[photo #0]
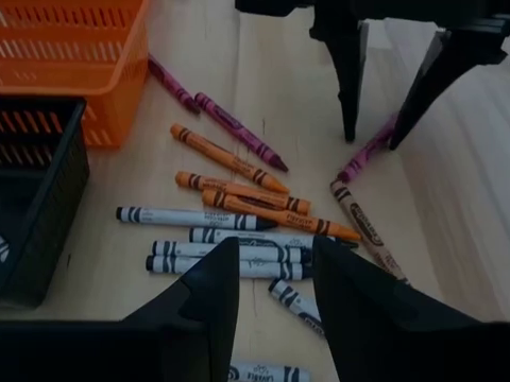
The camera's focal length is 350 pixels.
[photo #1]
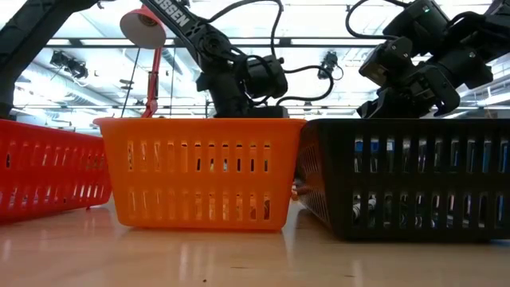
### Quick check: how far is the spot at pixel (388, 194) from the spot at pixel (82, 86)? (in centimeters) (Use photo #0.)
Approx. 23.7 cm.

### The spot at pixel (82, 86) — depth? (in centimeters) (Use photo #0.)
Approx. 26.3 cm.

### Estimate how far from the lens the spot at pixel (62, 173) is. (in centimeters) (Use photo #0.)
Approx. 16.5 cm.

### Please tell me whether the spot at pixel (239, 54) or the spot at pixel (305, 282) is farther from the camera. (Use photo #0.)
The spot at pixel (239, 54).

